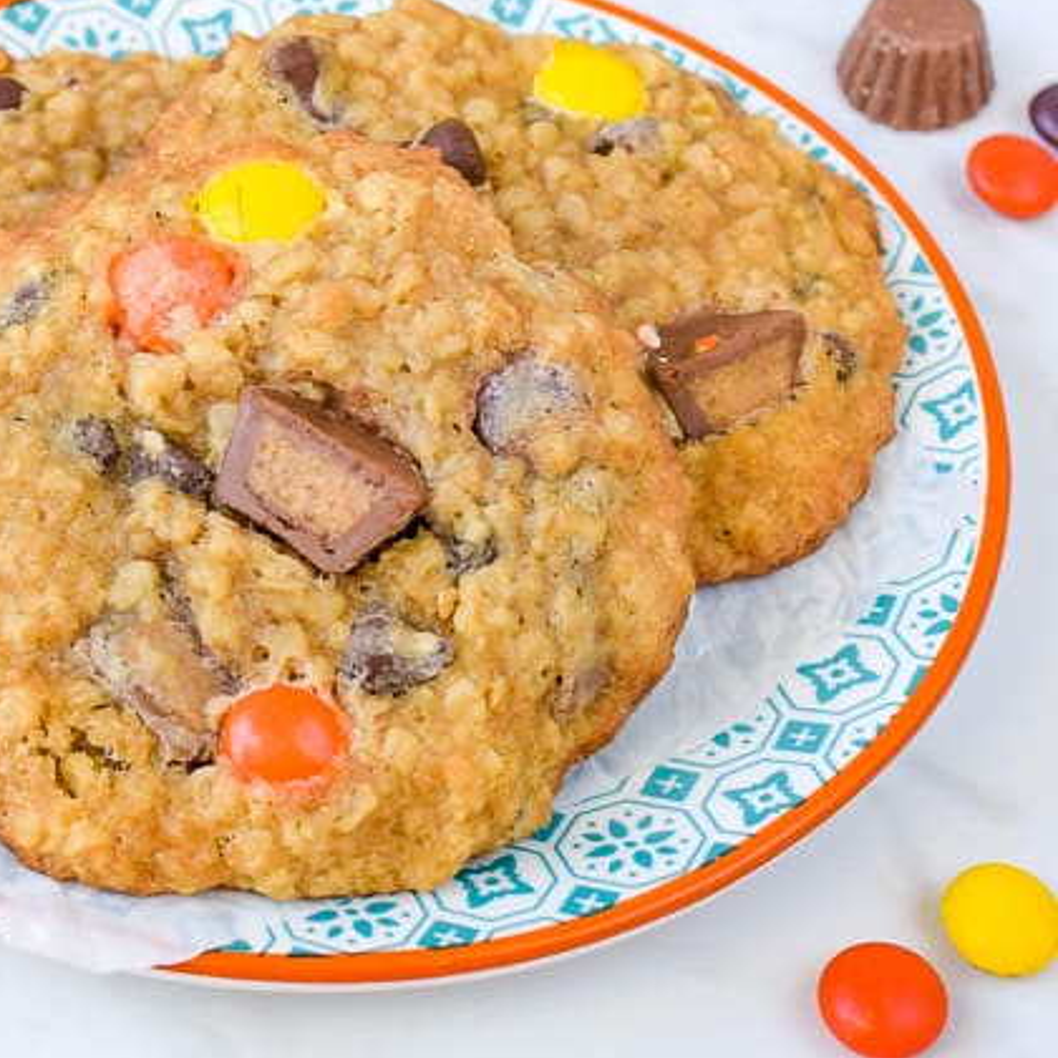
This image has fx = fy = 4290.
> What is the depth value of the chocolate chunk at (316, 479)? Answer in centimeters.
That's 45.4 cm.
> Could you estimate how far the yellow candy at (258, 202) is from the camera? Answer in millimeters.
Estimated at 477 mm.
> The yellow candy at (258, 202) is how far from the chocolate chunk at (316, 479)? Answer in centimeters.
Just about 3.7 cm.
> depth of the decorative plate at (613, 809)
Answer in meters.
The decorative plate at (613, 809) sits about 0.460 m away.
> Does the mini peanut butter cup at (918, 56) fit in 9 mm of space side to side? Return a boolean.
False
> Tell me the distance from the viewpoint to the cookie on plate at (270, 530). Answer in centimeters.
About 45.5 cm from the camera.
